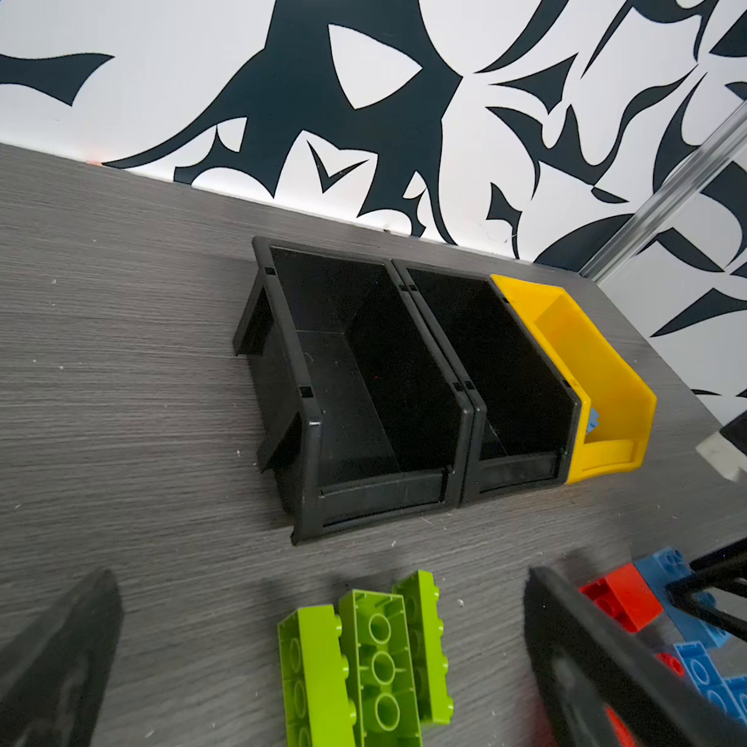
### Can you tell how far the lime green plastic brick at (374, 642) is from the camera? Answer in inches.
I'd estimate 8.3 inches.

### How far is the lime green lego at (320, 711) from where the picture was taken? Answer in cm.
Depth: 17.7 centimetres.

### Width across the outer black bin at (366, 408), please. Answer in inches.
Somewhere near 5.1 inches.

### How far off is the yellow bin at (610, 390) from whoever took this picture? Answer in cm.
Around 40.4 centimetres.

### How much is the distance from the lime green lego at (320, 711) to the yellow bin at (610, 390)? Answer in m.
roughly 0.381 metres

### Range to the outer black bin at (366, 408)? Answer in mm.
I'd say 342 millimetres.

